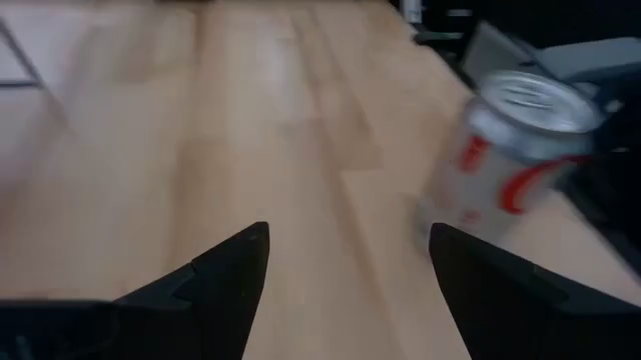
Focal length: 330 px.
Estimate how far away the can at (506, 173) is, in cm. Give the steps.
Actual size ≈ 5.5 cm
Edges: (449, 142), (543, 193)
Size in the image = √((543 − 449)² + (193 − 142)²) = 107 px
Depth = focal length × actual size ÷ size in the image = 330 × 5.5 ÷ 107 = 17.0 cm
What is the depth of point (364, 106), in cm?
36.7
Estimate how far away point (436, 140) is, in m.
0.335
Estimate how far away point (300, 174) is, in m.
0.287
